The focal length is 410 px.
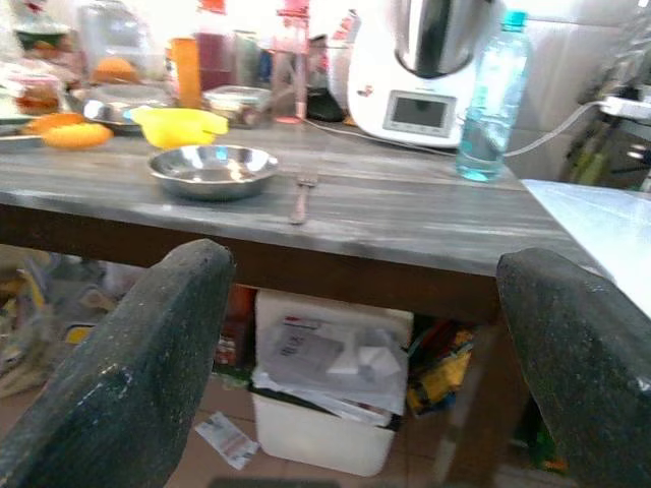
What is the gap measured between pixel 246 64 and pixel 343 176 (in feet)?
1.813

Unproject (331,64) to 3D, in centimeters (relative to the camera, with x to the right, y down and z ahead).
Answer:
(1.3, -37.8, 90.1)

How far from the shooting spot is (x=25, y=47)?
36.10 inches

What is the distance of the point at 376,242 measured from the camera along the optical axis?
398 millimetres

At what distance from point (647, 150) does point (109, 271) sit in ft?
3.908

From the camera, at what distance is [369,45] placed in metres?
0.786

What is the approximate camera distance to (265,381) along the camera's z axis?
816 millimetres

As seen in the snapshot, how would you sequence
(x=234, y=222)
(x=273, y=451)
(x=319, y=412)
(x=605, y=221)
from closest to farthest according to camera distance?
1. (x=234, y=222)
2. (x=605, y=221)
3. (x=319, y=412)
4. (x=273, y=451)

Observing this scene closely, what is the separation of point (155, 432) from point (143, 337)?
0.050ft

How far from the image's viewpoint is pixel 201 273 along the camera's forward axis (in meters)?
0.080

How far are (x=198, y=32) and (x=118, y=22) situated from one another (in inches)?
10.48

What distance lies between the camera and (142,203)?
0.435 metres

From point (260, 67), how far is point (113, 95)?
1.179 ft

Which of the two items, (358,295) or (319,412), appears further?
(319,412)

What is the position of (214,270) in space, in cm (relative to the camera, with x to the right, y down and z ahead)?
(-2.4, 0.7, 8.7)

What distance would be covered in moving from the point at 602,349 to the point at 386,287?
37.4cm

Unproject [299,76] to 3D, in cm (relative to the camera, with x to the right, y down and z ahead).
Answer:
(-5.3, -33.3, 85.5)

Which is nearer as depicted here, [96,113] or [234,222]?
[234,222]

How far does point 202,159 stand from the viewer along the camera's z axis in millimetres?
533

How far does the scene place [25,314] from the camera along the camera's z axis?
0.998 metres

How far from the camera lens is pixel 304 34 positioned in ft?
2.672

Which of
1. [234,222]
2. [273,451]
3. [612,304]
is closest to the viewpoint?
[612,304]

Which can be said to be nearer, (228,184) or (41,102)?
(228,184)
